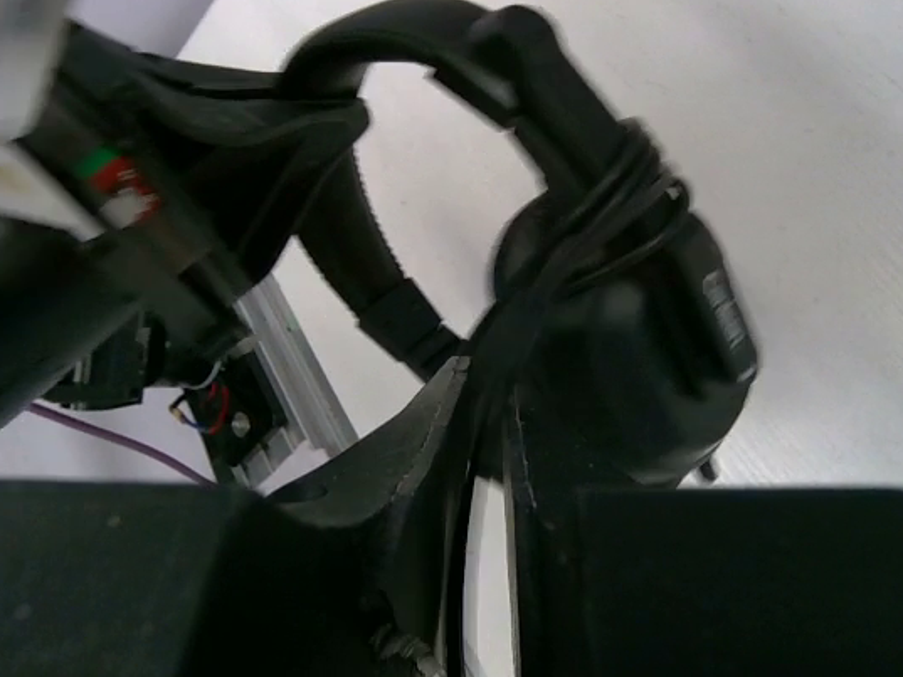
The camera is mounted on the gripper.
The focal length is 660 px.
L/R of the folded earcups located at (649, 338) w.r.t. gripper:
Right.
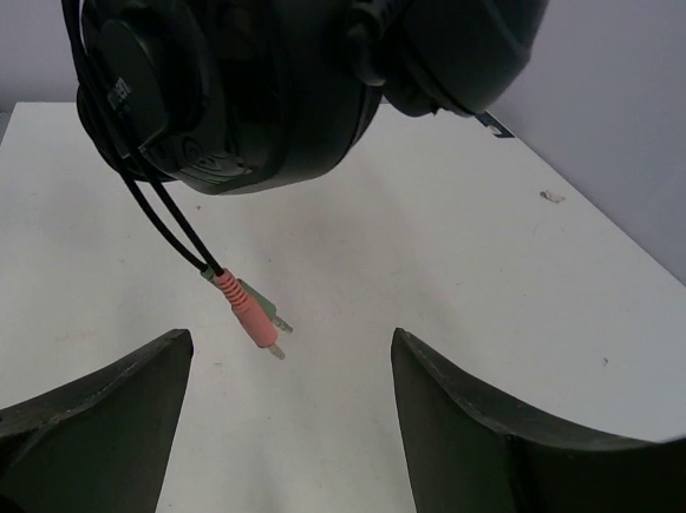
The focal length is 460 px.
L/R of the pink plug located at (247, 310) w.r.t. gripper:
Left.
